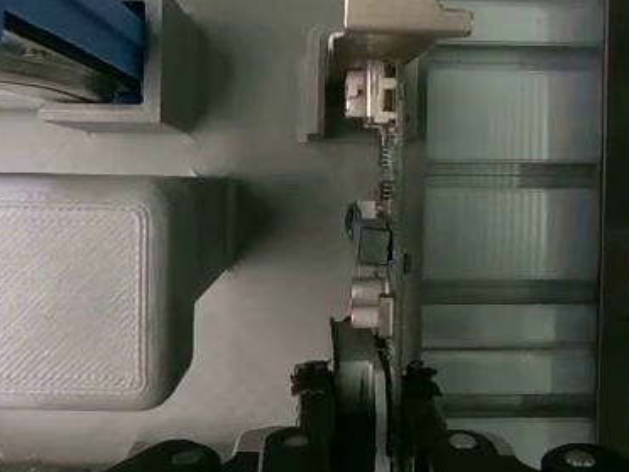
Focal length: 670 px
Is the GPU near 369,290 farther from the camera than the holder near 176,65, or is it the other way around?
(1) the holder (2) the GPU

1

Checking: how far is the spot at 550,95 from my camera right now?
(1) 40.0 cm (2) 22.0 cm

2

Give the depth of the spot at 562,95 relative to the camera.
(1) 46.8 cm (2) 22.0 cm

2

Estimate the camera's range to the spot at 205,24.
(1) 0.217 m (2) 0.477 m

1

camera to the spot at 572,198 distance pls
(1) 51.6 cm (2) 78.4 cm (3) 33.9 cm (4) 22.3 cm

4

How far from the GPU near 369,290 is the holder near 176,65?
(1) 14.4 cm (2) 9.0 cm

2

